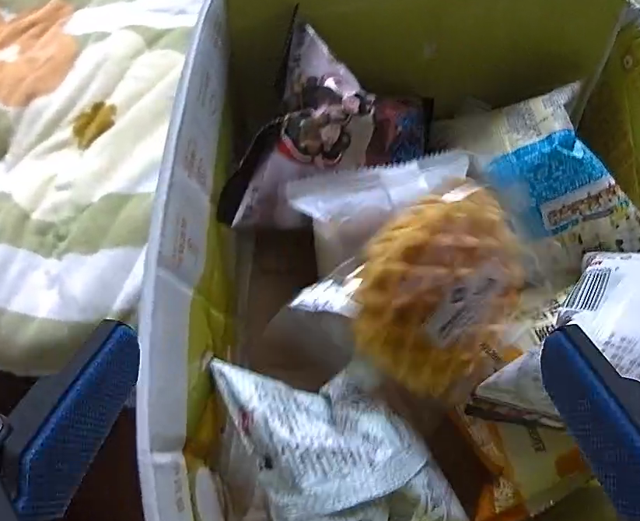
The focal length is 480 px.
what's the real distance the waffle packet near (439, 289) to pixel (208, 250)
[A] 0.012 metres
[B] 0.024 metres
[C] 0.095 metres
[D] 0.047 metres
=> [C] 0.095 metres
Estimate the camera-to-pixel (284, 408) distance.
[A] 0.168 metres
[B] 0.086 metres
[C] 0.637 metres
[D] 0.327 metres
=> [A] 0.168 metres
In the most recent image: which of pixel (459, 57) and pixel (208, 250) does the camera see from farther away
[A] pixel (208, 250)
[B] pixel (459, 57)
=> [B] pixel (459, 57)
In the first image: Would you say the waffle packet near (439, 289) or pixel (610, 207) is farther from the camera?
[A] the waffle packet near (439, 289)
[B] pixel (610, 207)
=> [B] pixel (610, 207)
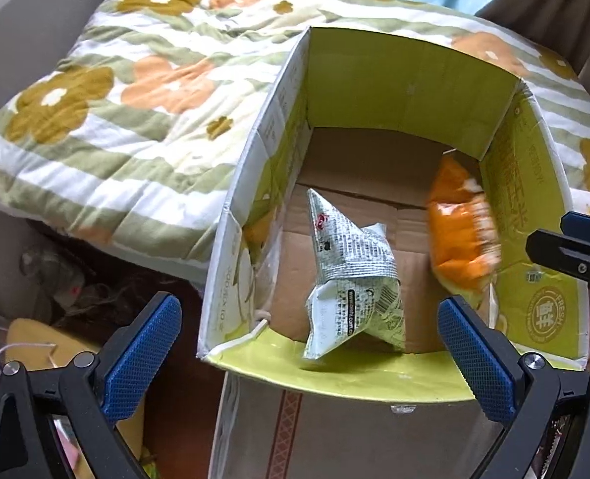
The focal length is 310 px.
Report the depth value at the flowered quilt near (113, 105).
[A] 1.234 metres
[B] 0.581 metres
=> [B] 0.581 metres
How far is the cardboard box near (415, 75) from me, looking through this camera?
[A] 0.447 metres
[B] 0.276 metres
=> [B] 0.276 metres
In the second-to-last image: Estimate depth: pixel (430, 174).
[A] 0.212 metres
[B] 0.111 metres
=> [A] 0.212 metres
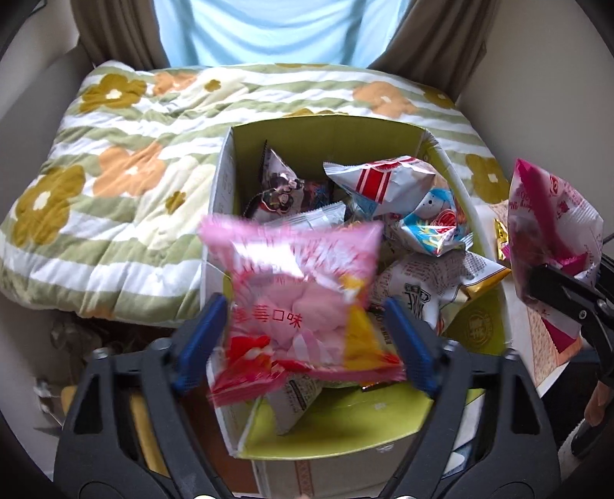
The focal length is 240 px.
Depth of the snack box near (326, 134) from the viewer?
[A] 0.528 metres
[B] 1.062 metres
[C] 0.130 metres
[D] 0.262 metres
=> [D] 0.262 metres
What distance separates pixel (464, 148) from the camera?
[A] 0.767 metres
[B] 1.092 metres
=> [A] 0.767 metres
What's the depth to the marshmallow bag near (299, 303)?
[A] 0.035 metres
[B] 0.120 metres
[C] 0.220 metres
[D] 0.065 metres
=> [B] 0.120 metres
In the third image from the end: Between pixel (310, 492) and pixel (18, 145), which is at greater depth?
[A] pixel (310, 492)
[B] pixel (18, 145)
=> [B] pixel (18, 145)
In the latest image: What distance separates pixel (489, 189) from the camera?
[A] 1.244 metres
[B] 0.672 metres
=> [B] 0.672 metres
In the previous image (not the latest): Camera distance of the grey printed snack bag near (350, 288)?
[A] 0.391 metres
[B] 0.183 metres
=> [B] 0.183 metres
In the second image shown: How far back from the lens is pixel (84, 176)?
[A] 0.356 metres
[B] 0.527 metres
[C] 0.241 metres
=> [B] 0.527 metres
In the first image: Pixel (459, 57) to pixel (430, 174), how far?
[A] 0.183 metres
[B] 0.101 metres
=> [B] 0.101 metres
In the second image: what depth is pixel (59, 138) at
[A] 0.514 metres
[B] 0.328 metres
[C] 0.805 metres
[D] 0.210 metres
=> [A] 0.514 metres
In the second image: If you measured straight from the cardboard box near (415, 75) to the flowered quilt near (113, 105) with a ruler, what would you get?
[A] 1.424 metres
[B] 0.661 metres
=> [B] 0.661 metres
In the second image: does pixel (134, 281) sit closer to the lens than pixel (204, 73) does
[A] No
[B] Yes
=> [A] No
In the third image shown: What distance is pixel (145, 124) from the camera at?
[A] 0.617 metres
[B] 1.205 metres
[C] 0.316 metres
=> [A] 0.617 metres
